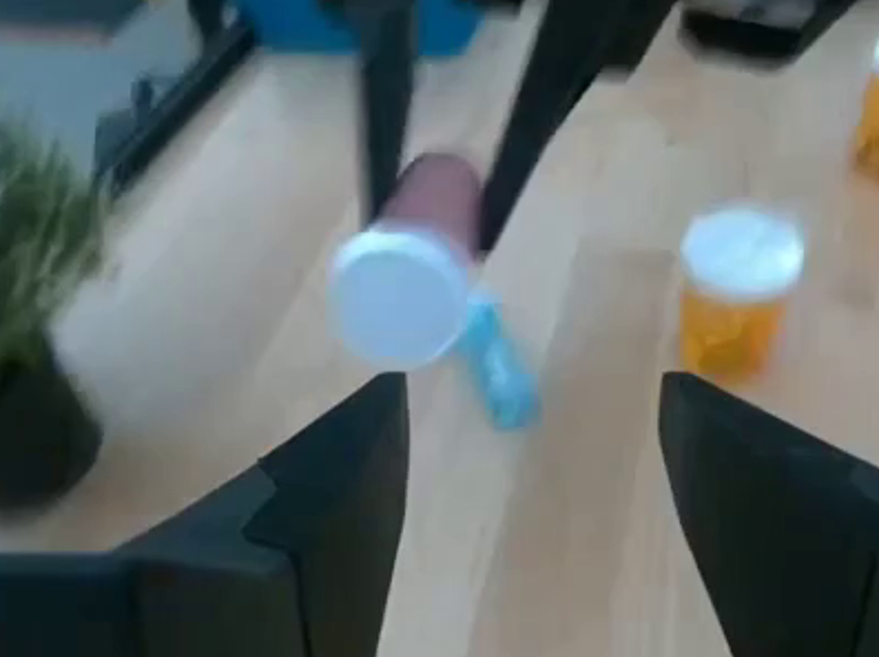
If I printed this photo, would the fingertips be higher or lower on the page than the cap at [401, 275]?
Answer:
lower
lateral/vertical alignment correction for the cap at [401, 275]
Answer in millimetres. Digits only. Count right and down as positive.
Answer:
-23, -12
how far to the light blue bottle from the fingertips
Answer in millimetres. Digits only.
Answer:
200
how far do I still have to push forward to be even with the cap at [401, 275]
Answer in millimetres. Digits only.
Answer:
27
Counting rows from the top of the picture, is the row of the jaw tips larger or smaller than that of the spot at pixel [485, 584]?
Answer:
smaller
